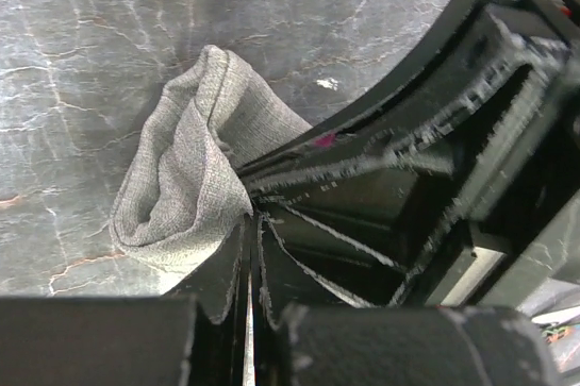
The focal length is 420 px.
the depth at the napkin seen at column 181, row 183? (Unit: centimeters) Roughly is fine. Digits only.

15

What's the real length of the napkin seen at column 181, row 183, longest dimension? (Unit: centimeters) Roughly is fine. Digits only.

8

